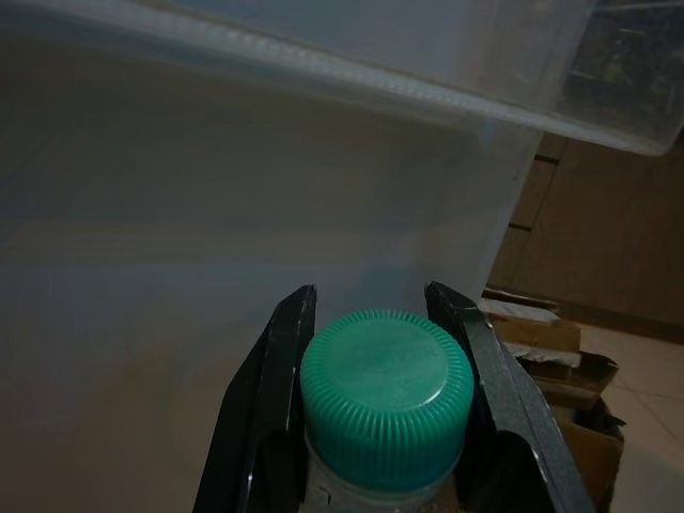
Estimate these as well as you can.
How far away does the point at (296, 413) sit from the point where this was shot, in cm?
Somewhere near 7.2 cm.
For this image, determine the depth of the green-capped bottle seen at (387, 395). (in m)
Roughly 0.064 m from the viewpoint.
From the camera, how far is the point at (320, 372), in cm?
6.9 cm or so.
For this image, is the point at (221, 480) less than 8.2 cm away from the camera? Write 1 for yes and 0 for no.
1
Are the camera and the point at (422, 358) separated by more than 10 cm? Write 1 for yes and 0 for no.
0
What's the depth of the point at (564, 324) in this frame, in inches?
Roughly 31.1 in.
